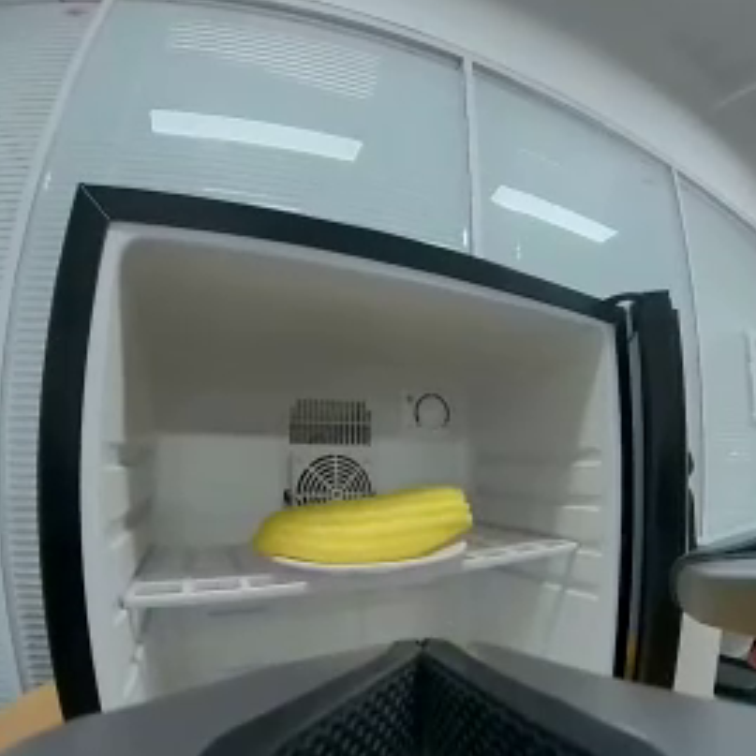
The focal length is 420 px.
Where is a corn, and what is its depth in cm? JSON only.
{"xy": [400, 526], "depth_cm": 28.4}
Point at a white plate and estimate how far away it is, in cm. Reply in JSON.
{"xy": [456, 546], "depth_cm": 30.0}
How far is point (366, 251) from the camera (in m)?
0.23
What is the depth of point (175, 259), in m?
0.20
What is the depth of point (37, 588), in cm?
62.4
